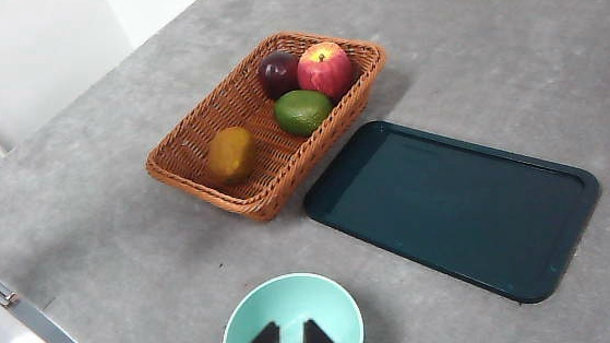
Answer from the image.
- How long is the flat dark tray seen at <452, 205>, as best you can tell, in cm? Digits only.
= 26.9
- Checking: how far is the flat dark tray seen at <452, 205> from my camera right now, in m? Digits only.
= 0.508
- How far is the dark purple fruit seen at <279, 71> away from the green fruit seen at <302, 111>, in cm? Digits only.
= 8.1
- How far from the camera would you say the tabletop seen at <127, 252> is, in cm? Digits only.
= 59.2
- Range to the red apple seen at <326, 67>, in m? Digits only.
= 0.596
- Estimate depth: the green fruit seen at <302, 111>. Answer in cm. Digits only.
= 58.4
